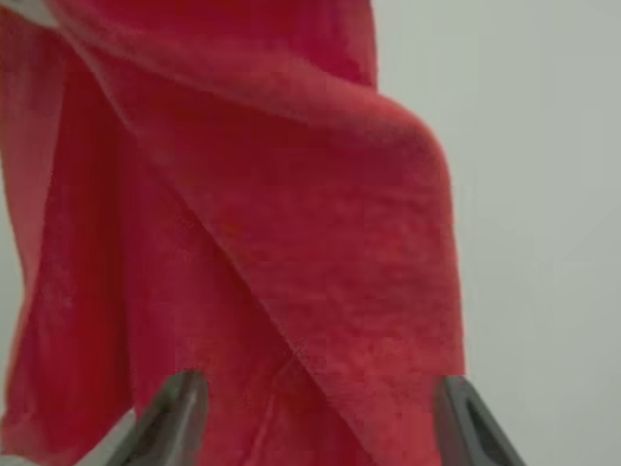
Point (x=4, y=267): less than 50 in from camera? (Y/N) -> Y
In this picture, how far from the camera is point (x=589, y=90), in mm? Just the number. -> 556
